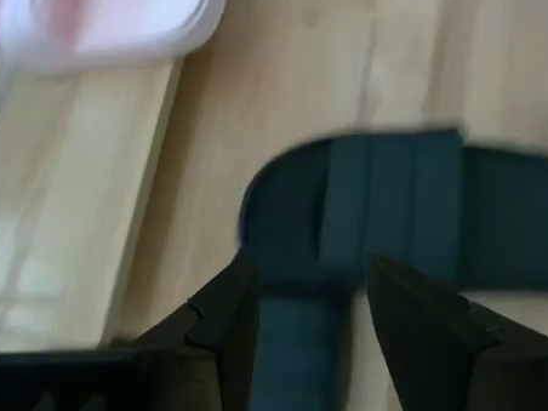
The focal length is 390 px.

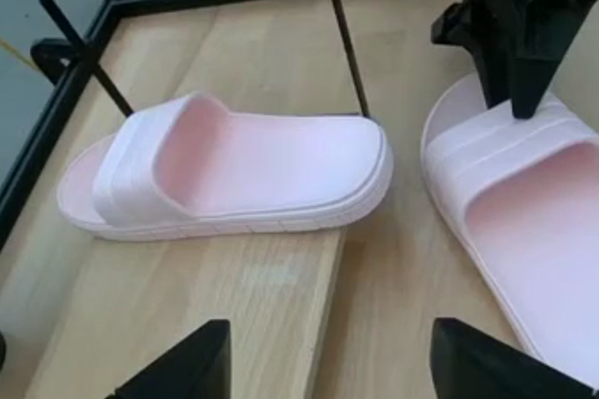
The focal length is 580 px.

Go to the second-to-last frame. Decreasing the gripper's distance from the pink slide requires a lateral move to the left.
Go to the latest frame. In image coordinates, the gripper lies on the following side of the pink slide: left.
